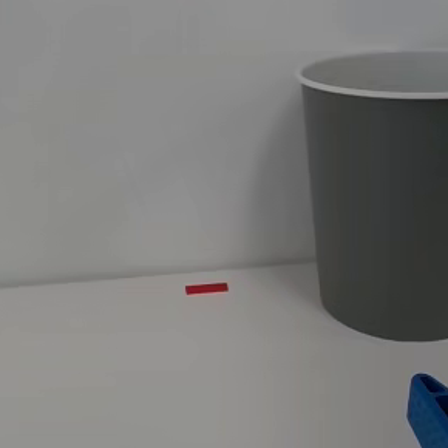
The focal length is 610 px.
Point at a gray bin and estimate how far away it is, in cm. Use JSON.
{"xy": [414, 193], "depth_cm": 45.9}
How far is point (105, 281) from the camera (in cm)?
67.2
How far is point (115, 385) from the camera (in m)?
0.499
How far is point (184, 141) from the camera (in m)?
0.625
